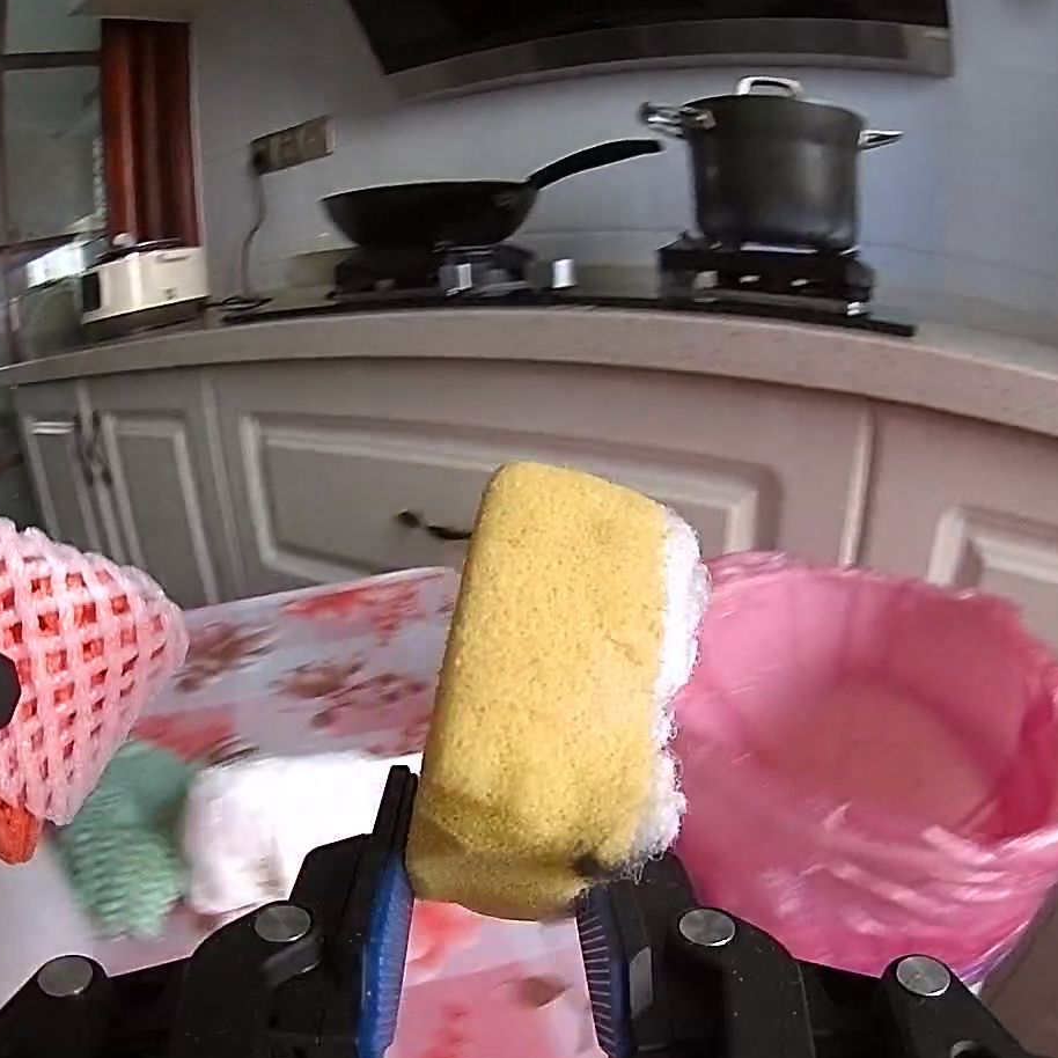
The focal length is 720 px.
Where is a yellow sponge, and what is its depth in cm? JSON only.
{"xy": [552, 698], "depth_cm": 9.5}
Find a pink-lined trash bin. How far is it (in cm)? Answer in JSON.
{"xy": [888, 768], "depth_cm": 38.9}
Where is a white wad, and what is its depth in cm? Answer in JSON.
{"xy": [263, 825], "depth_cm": 25.1}
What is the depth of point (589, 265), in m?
1.043
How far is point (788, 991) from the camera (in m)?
0.063
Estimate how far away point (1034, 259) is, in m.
0.656
